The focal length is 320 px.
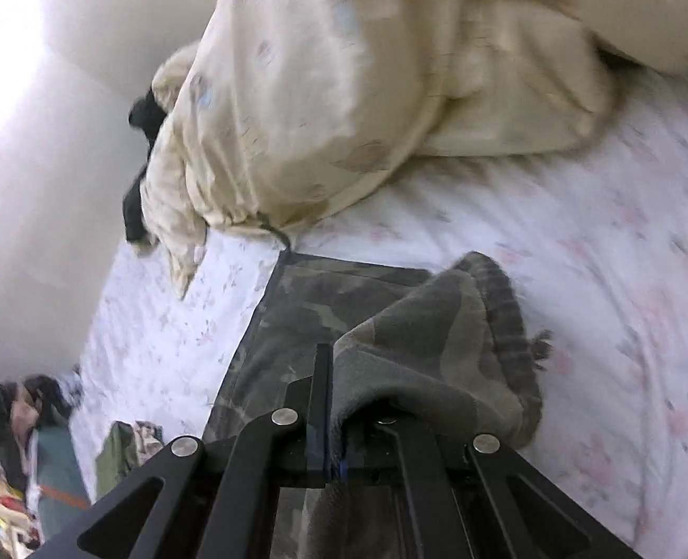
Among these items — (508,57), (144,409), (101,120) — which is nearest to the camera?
(508,57)

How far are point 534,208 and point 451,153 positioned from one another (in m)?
0.105

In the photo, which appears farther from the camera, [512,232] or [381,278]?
[381,278]

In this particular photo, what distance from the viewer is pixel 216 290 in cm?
53.5

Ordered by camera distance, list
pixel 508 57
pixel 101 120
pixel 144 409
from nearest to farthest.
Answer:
pixel 508 57 < pixel 144 409 < pixel 101 120

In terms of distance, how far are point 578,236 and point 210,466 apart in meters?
0.296

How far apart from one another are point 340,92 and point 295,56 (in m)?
0.062

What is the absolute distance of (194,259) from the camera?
2.064ft

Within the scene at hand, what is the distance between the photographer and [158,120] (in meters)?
0.814

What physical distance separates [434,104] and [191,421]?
54.6cm

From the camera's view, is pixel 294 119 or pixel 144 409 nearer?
pixel 294 119

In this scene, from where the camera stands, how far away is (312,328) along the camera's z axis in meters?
0.371

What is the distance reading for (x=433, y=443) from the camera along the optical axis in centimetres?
7.0

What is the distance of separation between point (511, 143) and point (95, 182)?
1584 mm

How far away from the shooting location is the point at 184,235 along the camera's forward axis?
2.092 feet

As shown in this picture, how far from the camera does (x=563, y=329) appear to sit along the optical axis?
0.690ft

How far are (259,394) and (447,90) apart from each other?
39.9 cm

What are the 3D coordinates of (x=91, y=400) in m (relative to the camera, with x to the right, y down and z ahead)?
(-0.874, 0.434, 0.813)

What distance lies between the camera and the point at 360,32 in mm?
209

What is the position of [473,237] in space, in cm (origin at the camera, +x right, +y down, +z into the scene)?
(12.4, -4.0, 29.1)

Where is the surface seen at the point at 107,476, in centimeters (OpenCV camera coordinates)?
(-39.9, 34.3, 36.3)

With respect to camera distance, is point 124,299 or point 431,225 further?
point 124,299

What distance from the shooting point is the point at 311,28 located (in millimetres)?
227
